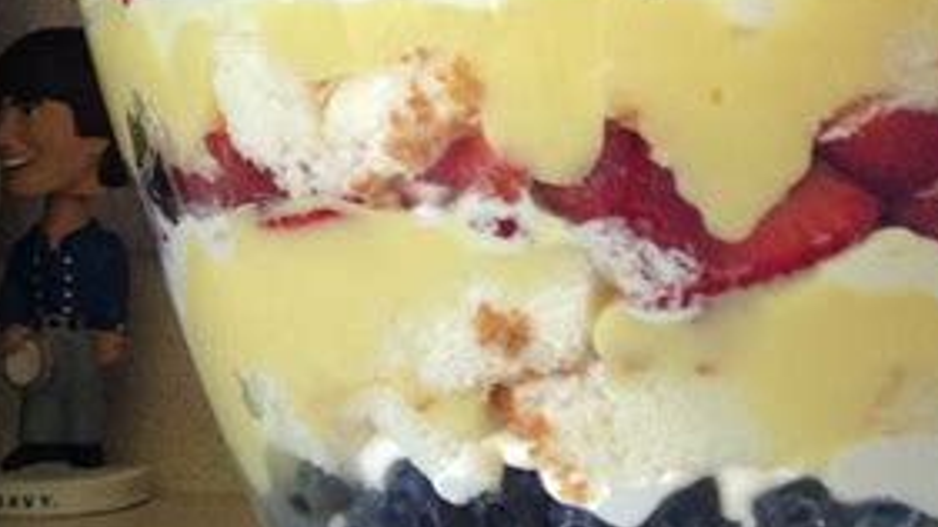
Can you tell how far point 906,455 is from the camera? [millimetres]
758 mm
Can you tell how far the bobblehead figurine is from the camera? [millimetres]
1238 mm
Can you tell how far point 201,198 is from the camera? [millimetres]
790 mm
Can you tell how far point 435,108 is from the camera? [millimetres]
749 mm
Can you tell how far point 358,301 is from the camera? [millimetres]
767 mm
